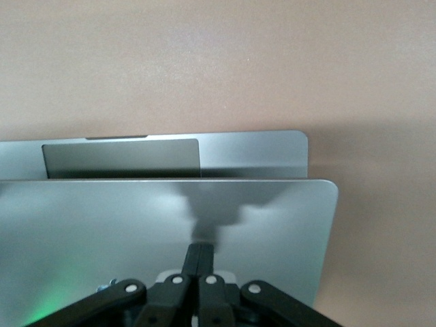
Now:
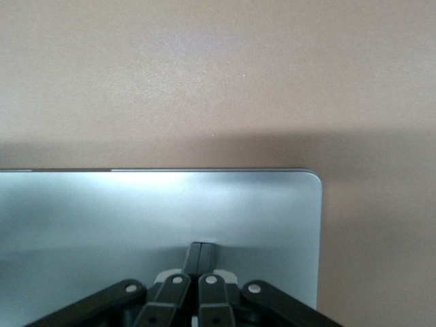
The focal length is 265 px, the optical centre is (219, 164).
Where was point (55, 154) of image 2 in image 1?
[102, 125]
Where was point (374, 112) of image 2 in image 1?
[348, 86]
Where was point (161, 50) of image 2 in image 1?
[184, 41]
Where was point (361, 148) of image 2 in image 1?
[338, 114]
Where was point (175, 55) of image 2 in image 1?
[195, 45]
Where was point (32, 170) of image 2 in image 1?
[84, 138]
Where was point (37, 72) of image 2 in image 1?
[86, 61]
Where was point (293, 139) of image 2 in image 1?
[286, 108]
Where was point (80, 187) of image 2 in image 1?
[123, 149]
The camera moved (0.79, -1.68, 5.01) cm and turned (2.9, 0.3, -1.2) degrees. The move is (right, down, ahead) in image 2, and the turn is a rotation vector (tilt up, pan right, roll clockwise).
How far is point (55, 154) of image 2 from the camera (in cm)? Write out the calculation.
In image 1: (102, 125)
Lens distortion: small
Corrected for the turn = (102, 125) rotated by (-2.9, -0.3, 1.2) degrees = (102, 136)
Parallax in x = 102 − 55 = 47 px
Pixels from centre = 102 − 219 = -117 px
Depth = (focal length × move right − pixels from centre × move ahead) ÷ parallax = (265 × 0.79 − (-117) × 5.01) ÷ 47 = (209.35 − (-586.17)) ÷ 47 = 795.52 ÷ 47 = 16.9 cm
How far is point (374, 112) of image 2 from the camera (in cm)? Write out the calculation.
In image 1: (348, 86)
Lens distortion: small
Corrected for the turn = (348, 86) rotated by (-2.9, -0.3, 1.2) degrees = (346, 103)
Parallax in x = 346 − 374 = -28 px
Pixels from centre = 346 − 219 = 127 px
Depth = (focal length × move right − pixels from centre × move ahead) ÷ parallax = (265 × 0.79 − 127 × 5.01) ÷ (-28) = (209.35 − 636.27) ÷ (-28) = -426.92 ÷ (-28) = 15.2 cm
